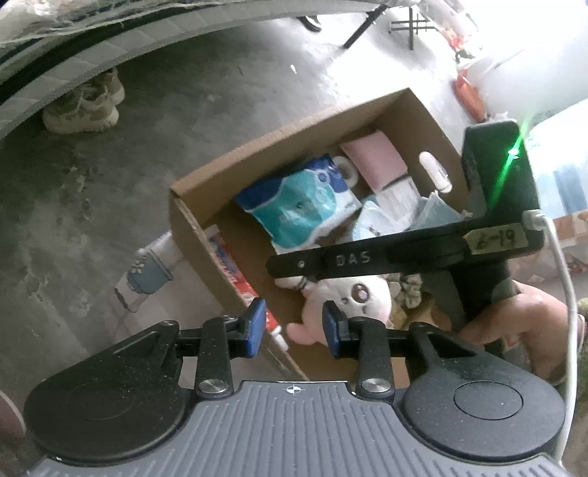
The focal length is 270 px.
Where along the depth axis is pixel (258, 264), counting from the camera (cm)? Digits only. 29.3
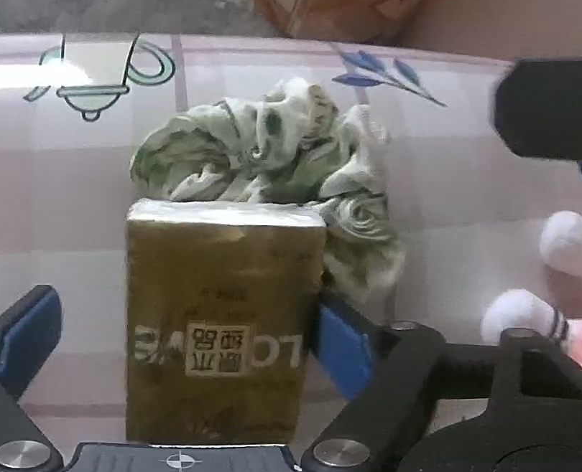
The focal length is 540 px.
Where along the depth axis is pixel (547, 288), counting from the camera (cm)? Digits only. 21.6
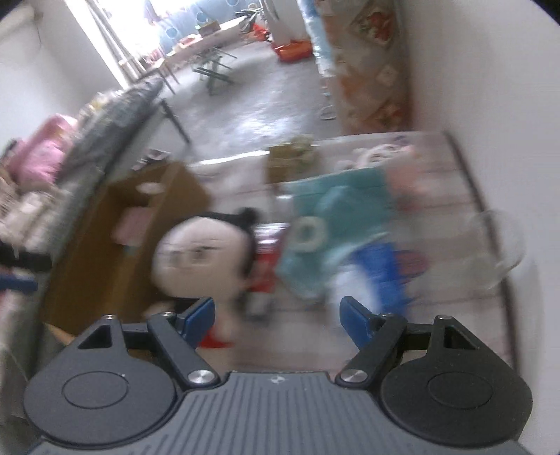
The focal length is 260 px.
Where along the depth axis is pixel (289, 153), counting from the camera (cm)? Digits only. 43.2
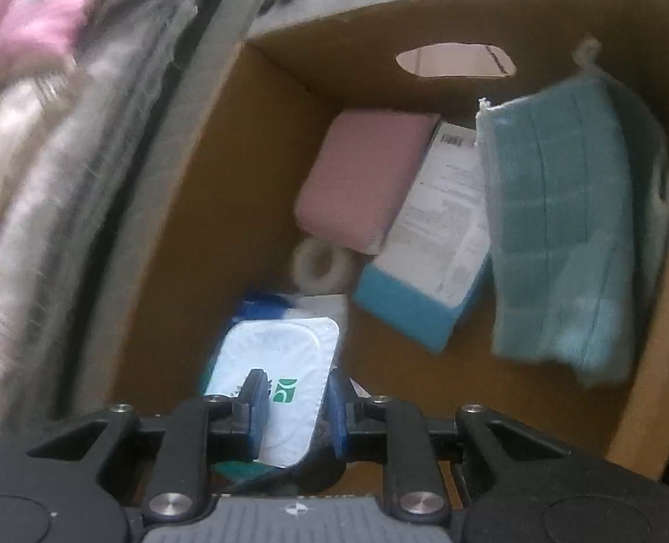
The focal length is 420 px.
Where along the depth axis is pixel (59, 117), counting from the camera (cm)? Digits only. 49.4
